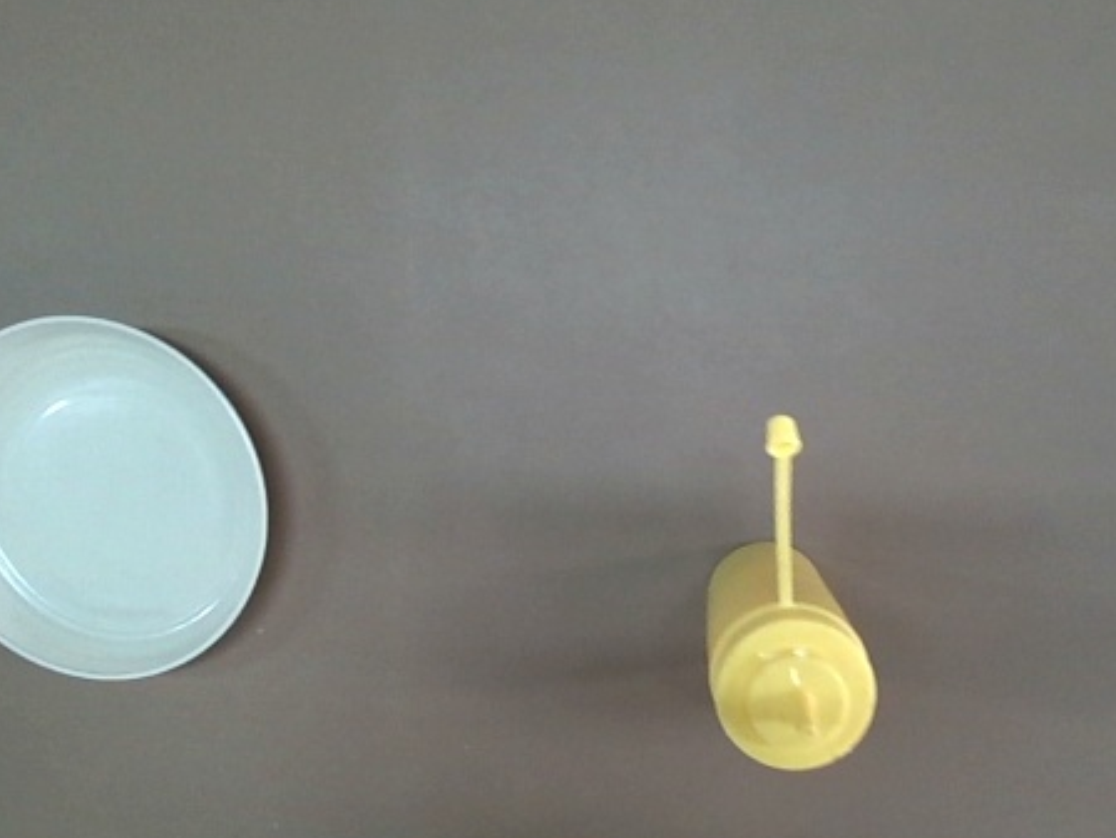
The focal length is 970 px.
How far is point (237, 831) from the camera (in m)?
0.58
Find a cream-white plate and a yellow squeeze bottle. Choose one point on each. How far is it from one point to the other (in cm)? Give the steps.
Cream-white plate: pixel (85, 468), depth ≈ 53.4 cm
Yellow squeeze bottle: pixel (791, 680), depth ≈ 36.4 cm
Gap across the image ≈ 37.8 cm
Depth gap = 53.4 - 36.4 = 17.0 cm
Distance = sqrt(gap across the image^2 + depth gap^2) = sqrt(37.8^2 + 17.0^2) = 41.4 cm
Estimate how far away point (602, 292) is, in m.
0.50
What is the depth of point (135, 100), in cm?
49.9
